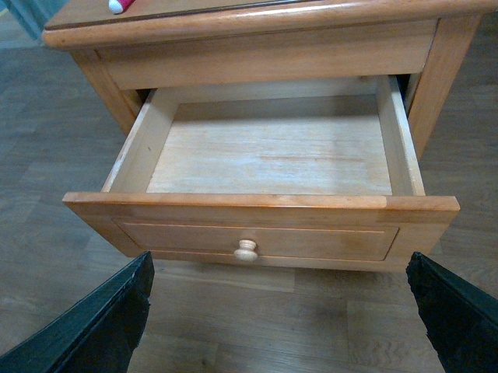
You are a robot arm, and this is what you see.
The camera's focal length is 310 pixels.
Along the approach direction, how far is the drawer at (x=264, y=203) past the fingertips? Measure in cm.
=> 16.3
Determine the left-right offset of the round knob from the fingertips. Measure in cm.
=> 1.1 to the left
how much further does the gripper need to advance to be level with the round knob
Measure in cm.
=> 18.3
